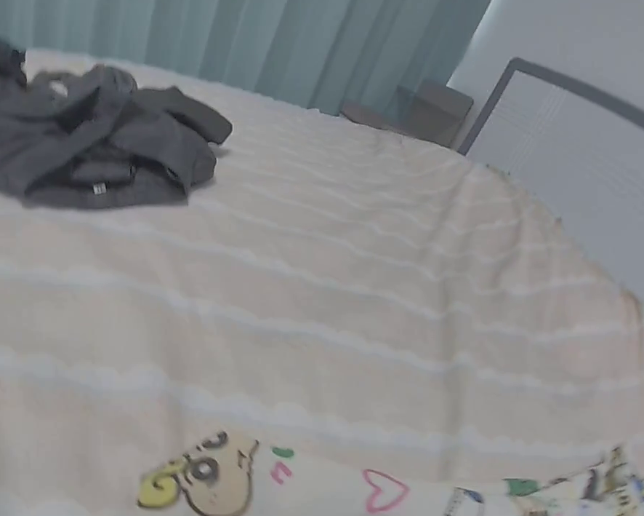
pixel (24, 448) z distance from camera (centimetres):
11.5
pixel (9, 511) z distance from camera (centimetres):
9.1
pixel (281, 414) z distance from camera (centimetres):
19.7
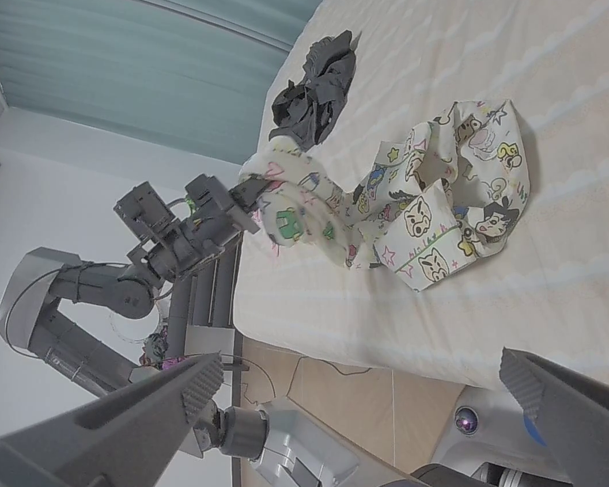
pixel (99, 239) z distance from camera (centimetres):
252.0
pixel (264, 192) z distance from camera (centimetres):
36.9
pixel (235, 13) z distance from camera (centimetres):
144.6
